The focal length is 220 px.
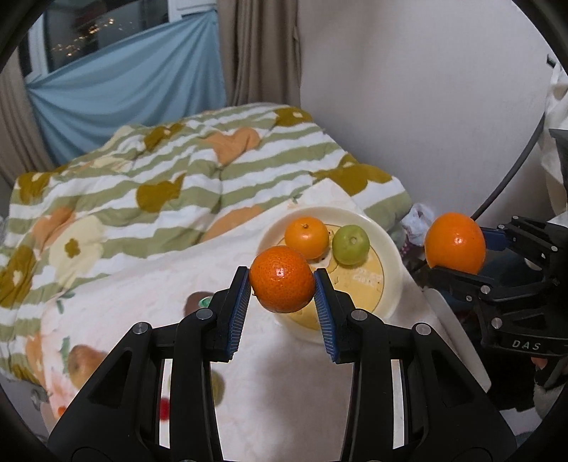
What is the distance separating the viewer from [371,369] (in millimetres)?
46

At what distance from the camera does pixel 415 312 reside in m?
0.24

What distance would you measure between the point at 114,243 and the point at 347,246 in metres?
0.63

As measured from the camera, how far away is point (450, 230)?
4.67 inches

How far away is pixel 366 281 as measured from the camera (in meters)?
0.27

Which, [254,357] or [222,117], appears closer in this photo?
[254,357]

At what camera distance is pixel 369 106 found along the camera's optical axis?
0.77m

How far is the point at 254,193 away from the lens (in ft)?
2.10

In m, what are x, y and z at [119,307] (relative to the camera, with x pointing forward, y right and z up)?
(0.235, -0.240, -0.132)

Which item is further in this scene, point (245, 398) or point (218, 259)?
point (218, 259)

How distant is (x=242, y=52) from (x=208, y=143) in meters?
0.66

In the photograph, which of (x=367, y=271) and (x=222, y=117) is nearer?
(x=367, y=271)

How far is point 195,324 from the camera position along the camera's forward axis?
65 millimetres

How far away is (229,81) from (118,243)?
1078mm

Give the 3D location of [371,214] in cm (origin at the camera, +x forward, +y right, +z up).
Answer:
(51.6, 22.0, 0.7)

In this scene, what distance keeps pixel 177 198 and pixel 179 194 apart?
0.055 feet

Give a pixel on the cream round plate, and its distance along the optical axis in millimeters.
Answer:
(388, 245), 282 millimeters

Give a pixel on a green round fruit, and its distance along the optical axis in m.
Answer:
(351, 245), 0.261 m

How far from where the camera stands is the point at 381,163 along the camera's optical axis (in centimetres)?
84.5
